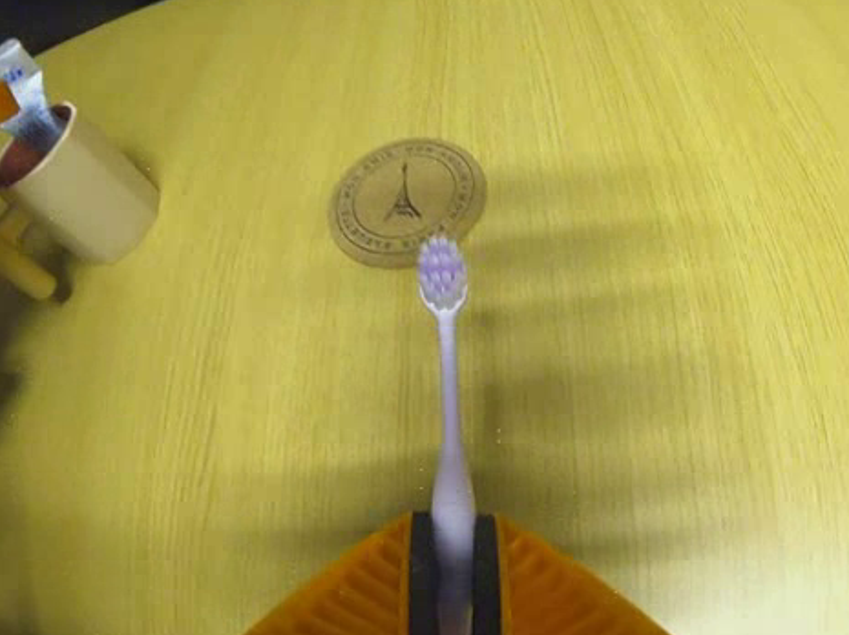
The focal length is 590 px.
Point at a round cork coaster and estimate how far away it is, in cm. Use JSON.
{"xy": [406, 196], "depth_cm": 32.3}
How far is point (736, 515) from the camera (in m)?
0.199
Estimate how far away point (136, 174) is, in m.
0.358
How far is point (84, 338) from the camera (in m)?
0.335
